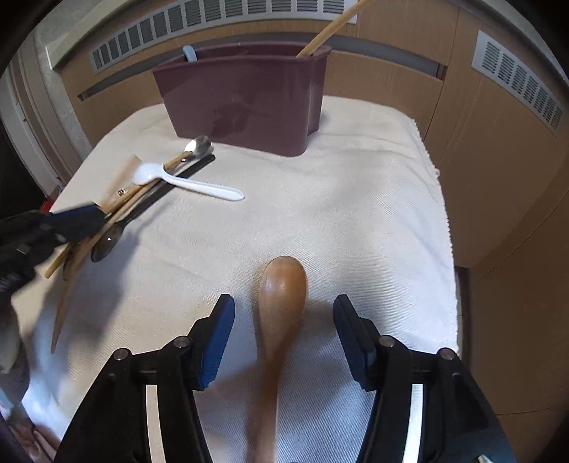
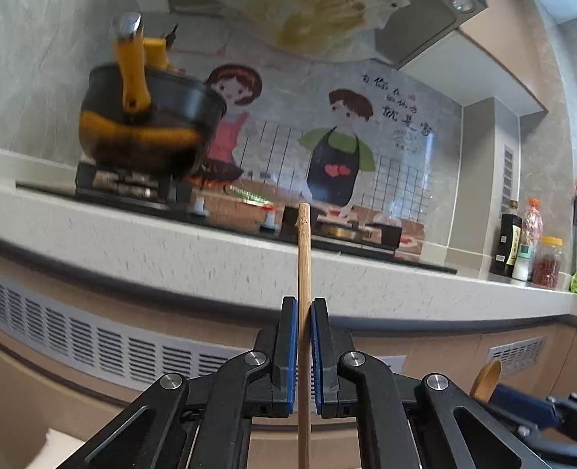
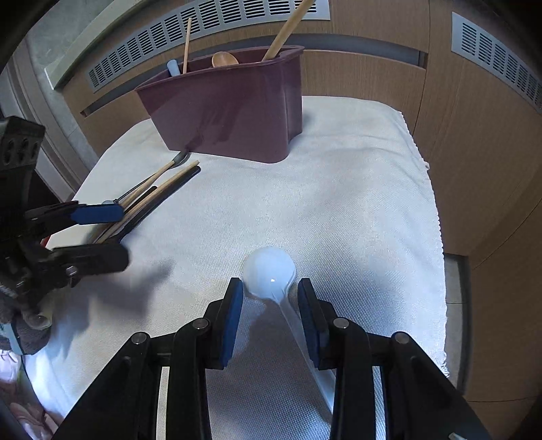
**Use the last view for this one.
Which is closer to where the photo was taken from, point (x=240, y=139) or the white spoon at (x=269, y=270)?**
white spoon at (x=269, y=270)

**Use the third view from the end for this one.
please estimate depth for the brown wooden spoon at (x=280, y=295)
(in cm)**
12.7

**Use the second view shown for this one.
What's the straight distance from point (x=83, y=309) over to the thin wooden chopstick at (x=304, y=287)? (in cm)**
23.9

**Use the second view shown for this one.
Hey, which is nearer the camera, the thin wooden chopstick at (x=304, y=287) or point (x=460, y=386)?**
thin wooden chopstick at (x=304, y=287)

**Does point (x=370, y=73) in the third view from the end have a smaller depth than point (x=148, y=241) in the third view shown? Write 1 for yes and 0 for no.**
0

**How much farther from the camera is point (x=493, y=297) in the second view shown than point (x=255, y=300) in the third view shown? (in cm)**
15.3

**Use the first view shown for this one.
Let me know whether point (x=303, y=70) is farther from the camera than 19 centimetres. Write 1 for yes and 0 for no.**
0

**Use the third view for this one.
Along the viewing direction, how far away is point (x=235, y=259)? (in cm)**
14.6

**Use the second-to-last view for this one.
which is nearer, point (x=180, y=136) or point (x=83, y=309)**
point (x=83, y=309)

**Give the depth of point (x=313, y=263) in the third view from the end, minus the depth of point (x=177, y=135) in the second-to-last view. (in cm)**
-25.2

